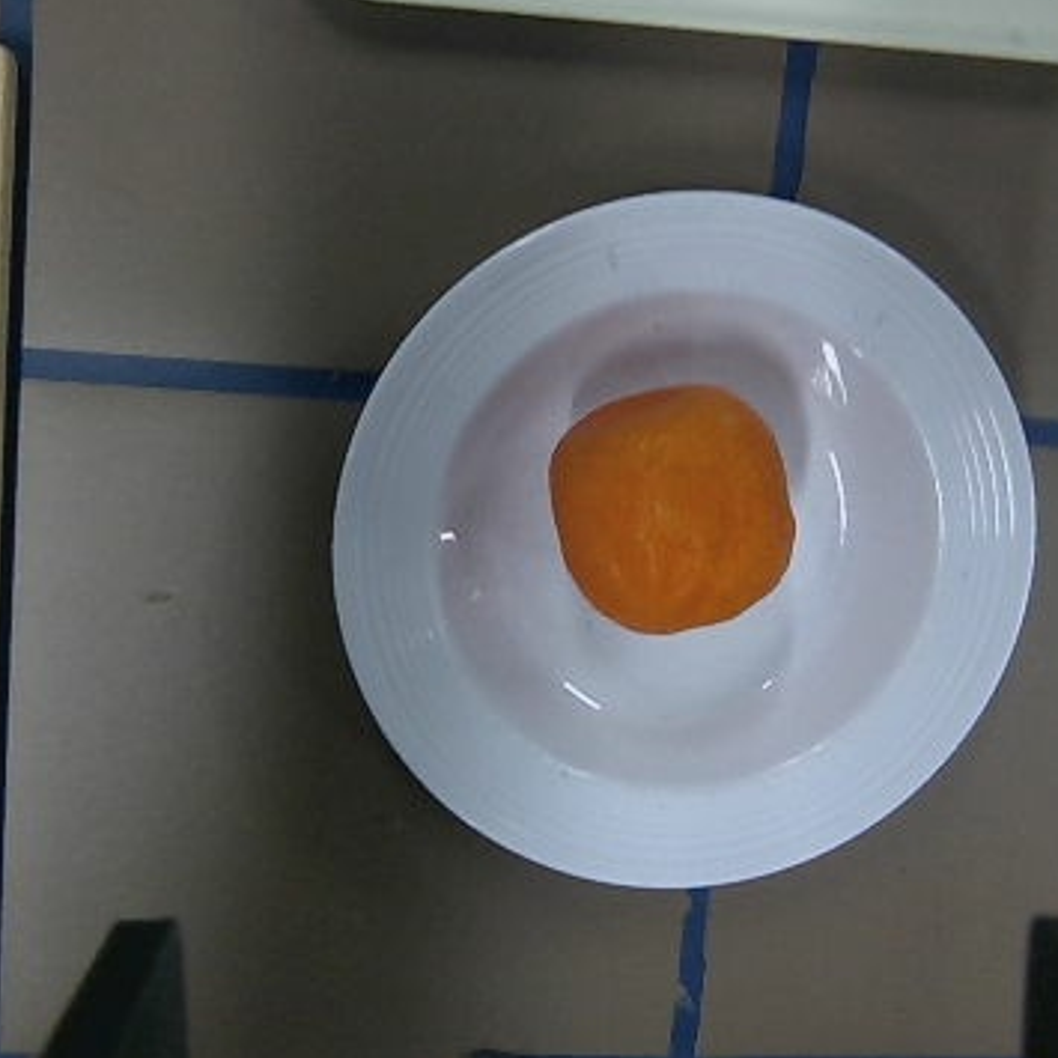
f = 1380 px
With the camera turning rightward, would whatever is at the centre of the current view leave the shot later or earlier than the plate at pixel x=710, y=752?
earlier
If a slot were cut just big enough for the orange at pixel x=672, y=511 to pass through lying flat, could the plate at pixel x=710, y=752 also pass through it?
no
